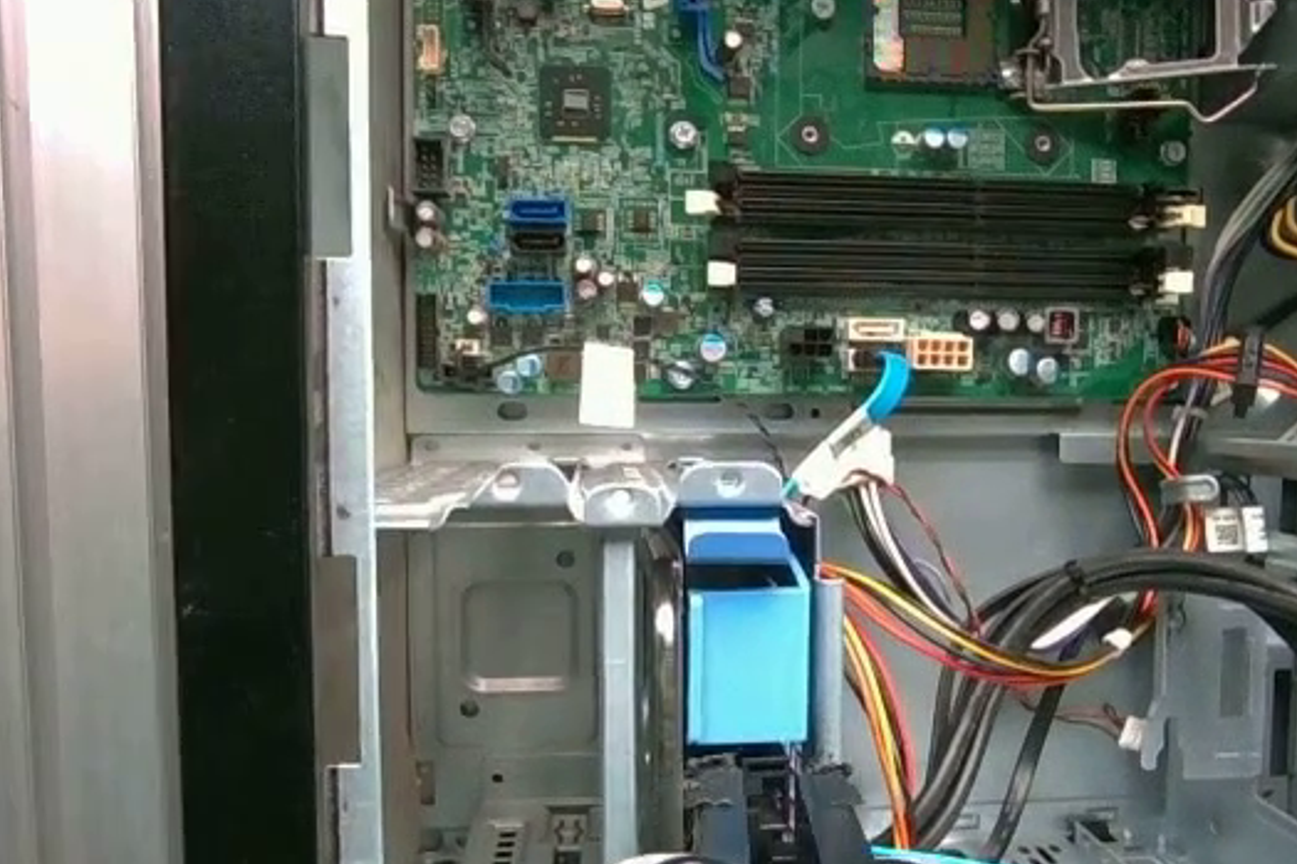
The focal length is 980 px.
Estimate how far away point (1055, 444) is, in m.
0.332
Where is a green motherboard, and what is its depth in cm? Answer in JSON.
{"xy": [721, 117], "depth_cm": 30.1}
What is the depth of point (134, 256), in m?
0.303
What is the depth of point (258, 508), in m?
0.140
